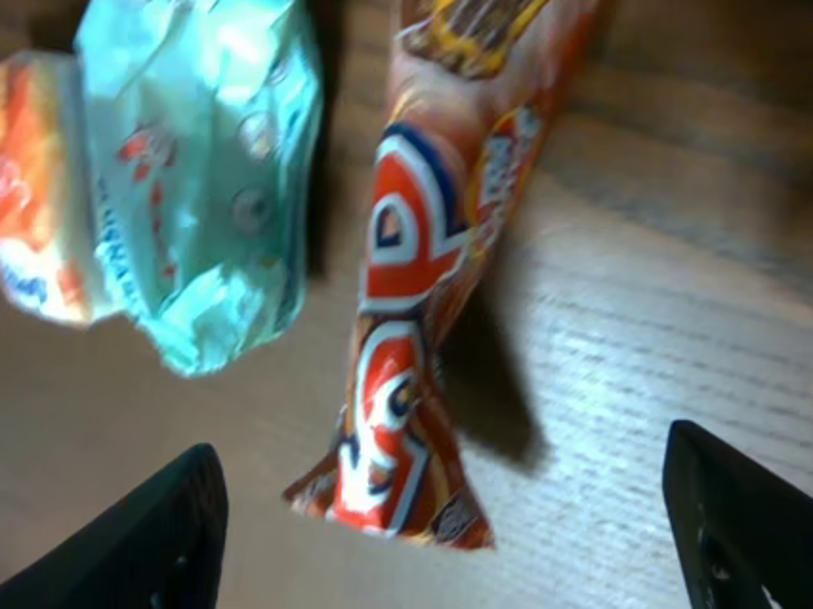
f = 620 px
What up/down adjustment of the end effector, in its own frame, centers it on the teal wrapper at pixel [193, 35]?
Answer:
Up: 6.1 centimetres
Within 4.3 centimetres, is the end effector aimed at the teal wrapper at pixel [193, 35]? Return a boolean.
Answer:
False
